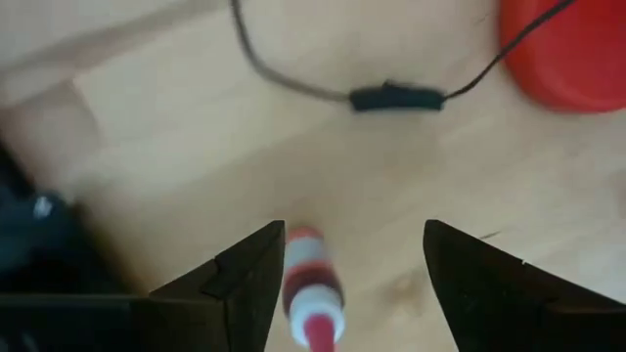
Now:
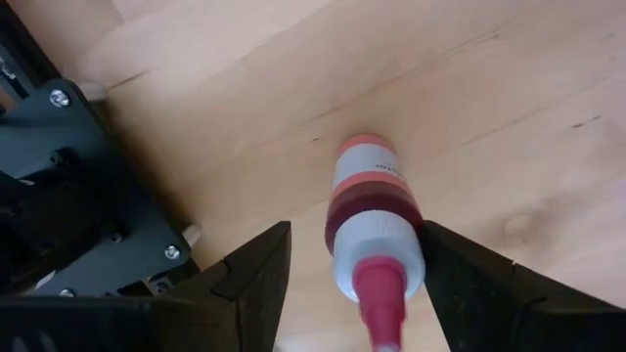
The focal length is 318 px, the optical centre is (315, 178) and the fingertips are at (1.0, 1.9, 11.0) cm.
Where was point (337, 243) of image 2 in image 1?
[291, 310]
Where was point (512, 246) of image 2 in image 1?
[400, 301]
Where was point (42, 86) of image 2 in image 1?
[29, 199]
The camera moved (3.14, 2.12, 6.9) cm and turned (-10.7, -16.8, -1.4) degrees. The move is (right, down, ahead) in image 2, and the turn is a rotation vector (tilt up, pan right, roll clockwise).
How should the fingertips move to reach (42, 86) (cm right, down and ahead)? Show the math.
Same point in image 1: (29, 199)
Lens distortion: small
Corrected for the turn = (29, 199) rotated by (10.7, 16.8, 1.4) degrees = (165, 136)
Parallax in x = 165 - 42 = 123 px
Pixels from centre = 165 - 315 = -150 px
Depth = (focal length * move right - pixels from centre * move ahead) / parallax = (318 * 3.14 - (-150) * 6.9) / 123 = (998.52 - (-1035)) / 123 = 2033.52 / 123 = 16.5 cm
Right of the camera ~ -14.4 cm
Down from the camera ~ -4.9 cm
Offset = (right, down, depth) - fingertips = (-14.4, -4.9, 16.5) - (1.0, 1.9, 11.0) = (-15.4, -6.8, 5.5) cm
Would closing now pinch that exact spot? no
